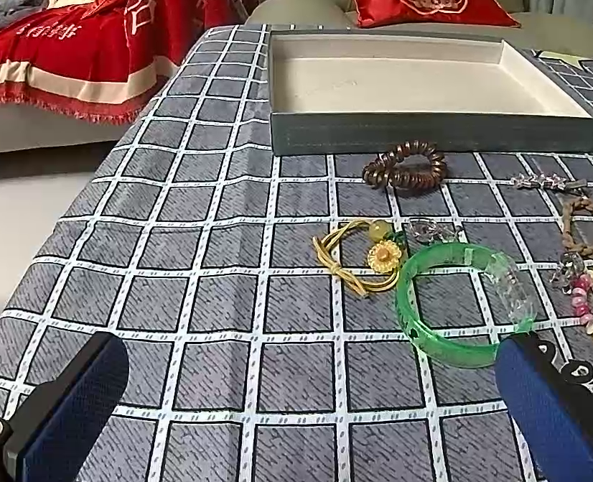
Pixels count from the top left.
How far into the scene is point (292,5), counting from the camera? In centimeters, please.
86.8 centimeters
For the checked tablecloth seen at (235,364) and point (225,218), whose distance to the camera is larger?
Point (225,218)
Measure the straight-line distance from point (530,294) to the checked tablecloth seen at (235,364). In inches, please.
6.4 inches
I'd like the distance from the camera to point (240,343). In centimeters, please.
20.7 centimeters
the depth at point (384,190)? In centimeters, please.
29.3 centimeters
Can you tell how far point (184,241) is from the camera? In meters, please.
0.261 meters
